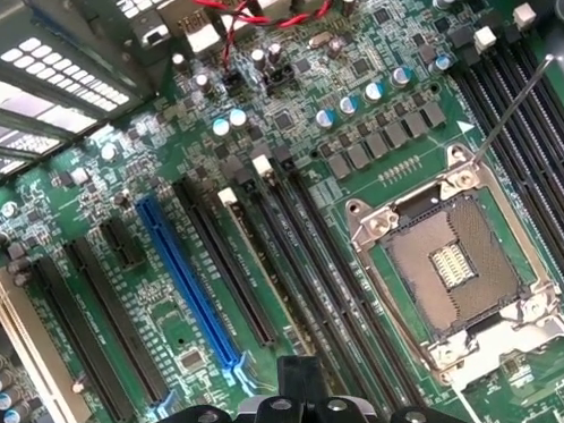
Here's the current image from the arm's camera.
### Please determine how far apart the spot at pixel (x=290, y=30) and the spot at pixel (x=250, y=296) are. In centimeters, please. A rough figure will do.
13 cm

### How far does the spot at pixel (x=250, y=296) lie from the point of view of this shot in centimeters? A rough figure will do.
21 cm

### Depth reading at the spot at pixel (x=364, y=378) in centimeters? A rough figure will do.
22 cm

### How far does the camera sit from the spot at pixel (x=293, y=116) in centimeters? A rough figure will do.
22 cm

